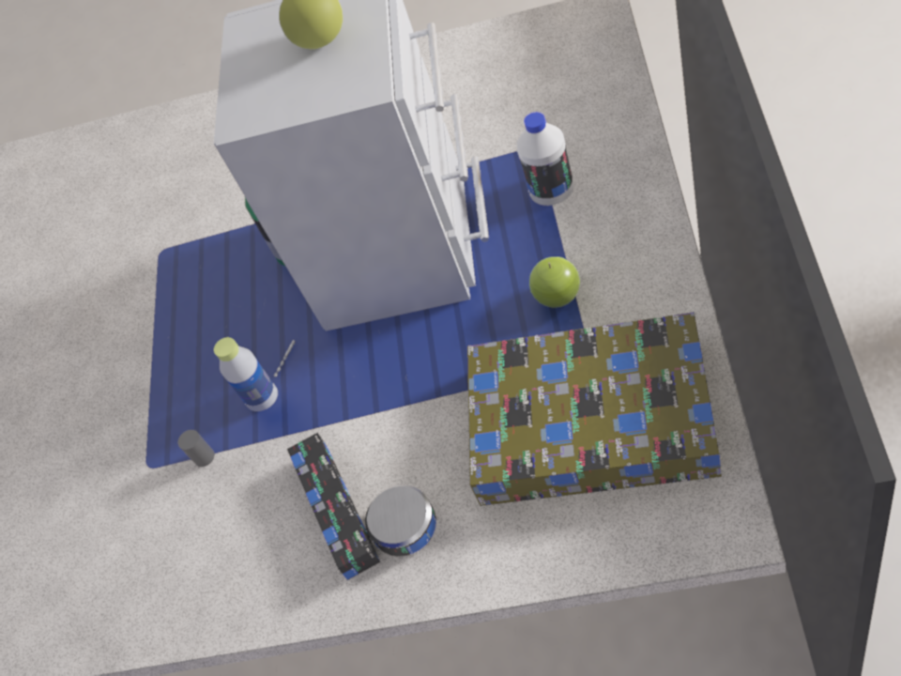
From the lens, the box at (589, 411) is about 1.30 m away.
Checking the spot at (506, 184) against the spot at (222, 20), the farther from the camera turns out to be the spot at (222, 20).
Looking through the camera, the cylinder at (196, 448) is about 1.43 m away.
